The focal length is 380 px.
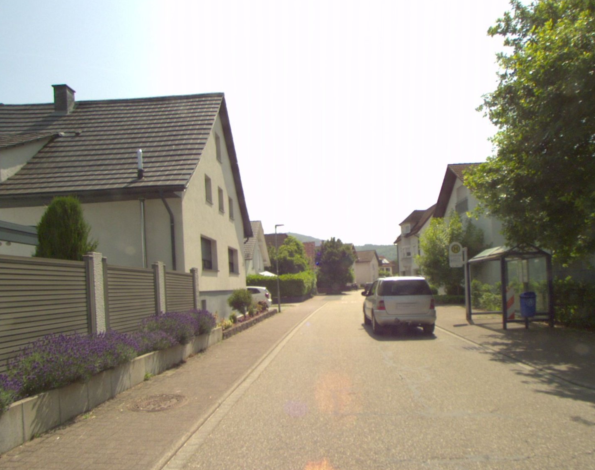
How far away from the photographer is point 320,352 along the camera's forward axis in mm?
9077

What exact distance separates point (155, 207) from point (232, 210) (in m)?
6.97

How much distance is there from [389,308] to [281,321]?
25.0 feet

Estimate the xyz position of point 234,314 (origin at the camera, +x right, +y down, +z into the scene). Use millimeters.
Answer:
(-2894, 3736, 17297)

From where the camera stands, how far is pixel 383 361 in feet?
25.5

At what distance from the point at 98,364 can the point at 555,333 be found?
36.6ft

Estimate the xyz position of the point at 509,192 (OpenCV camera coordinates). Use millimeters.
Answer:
(5231, -1022, 9231)

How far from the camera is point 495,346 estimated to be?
8822 mm

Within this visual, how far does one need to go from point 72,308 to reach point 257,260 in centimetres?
3439

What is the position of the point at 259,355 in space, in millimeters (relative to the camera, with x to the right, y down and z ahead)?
(-901, 2912, 8832)

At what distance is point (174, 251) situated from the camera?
38.0ft

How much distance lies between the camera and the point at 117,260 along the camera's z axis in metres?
11.7

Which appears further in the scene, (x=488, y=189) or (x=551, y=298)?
(x=551, y=298)

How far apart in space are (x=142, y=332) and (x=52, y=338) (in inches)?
86.9

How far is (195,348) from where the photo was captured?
27.8 ft

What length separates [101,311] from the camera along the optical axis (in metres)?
6.25

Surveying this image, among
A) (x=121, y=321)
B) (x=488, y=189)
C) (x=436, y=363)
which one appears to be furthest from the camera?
(x=488, y=189)

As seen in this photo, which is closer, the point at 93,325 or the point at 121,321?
the point at 93,325

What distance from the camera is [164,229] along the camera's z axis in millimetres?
11748

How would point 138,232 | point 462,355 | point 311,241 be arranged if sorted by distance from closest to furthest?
point 462,355
point 138,232
point 311,241

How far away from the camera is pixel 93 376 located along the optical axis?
15.1 ft

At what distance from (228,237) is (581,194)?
13072 mm

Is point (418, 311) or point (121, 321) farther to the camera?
point (418, 311)
